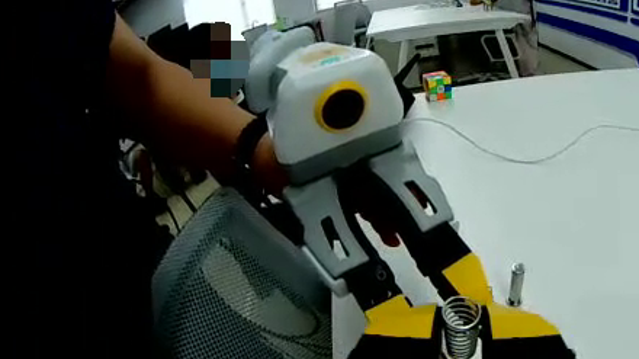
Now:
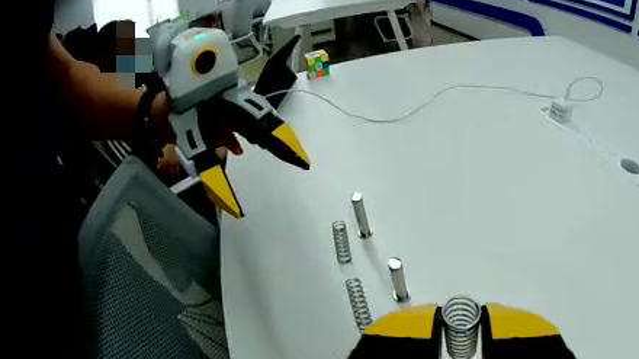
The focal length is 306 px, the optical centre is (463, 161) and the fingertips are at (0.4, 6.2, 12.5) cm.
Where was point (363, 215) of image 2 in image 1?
[519, 288]
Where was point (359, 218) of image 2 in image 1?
[513, 289]
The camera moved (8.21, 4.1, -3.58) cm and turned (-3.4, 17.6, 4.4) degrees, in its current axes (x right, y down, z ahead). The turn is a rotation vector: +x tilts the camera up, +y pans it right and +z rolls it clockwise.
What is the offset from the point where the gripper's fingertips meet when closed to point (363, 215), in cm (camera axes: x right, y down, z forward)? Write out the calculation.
Same point in image 1: (519, 288)
Lens distortion: too large to triangulate
Depth ≈ 30.3 cm
Right of the camera ≈ -10.3 cm
Down from the camera ≈ 5.7 cm
From the fingertips = (right, down, depth) - fingertips = (-10.3, 5.7, 30.3) - (0.4, 6.2, 12.5) = (-10.7, -0.5, 17.8) cm
Between the fingers? no
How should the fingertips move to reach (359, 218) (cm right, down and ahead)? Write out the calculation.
Same point in image 1: (513, 289)
Lens distortion: too large to triangulate
Depth ≈ 30.5 cm
Right of the camera ≈ -10.9 cm
Down from the camera ≈ 6.0 cm
From the fingertips = (right, down, depth) - fingertips = (-10.9, 6.0, 30.5) - (0.4, 6.2, 12.5) = (-11.3, -0.2, 18.0) cm
Between the fingers? no
